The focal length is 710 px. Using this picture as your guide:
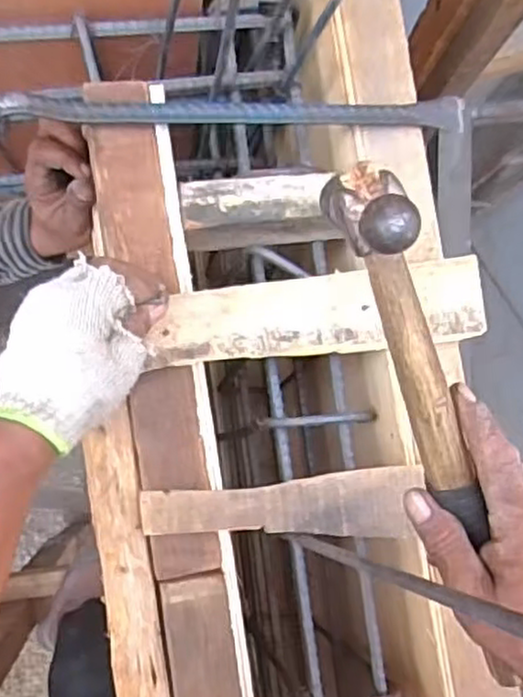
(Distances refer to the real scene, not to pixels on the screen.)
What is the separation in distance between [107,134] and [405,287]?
0.321 metres

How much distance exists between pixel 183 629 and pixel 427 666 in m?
0.220

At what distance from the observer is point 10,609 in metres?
1.024

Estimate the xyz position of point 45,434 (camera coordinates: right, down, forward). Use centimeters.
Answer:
(-13.3, 5.3, 43.2)

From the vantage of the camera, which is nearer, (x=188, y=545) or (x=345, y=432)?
(x=188, y=545)

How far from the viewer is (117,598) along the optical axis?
514 mm

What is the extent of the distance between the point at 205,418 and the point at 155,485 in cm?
6.4

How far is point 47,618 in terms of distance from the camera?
1.081 metres

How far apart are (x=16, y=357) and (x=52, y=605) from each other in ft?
2.490

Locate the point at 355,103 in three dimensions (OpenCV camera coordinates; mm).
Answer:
(80, -208, 617)

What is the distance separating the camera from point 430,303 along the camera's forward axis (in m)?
0.585

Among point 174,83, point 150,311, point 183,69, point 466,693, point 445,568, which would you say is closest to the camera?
point 445,568

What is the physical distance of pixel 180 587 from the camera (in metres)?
0.520

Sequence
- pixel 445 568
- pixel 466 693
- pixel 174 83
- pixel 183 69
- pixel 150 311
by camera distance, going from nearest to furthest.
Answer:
pixel 445 568 < pixel 150 311 < pixel 466 693 < pixel 174 83 < pixel 183 69

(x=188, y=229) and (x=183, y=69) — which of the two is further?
(x=183, y=69)

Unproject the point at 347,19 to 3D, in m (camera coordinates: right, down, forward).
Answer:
(0.074, -0.281, 0.627)

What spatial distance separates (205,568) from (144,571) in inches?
1.78

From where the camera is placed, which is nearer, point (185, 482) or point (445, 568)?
point (445, 568)

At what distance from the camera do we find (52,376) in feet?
1.448

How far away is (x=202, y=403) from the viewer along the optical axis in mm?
550

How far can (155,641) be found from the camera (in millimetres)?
515

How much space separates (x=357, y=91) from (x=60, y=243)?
0.298m

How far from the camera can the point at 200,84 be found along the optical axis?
0.635 metres
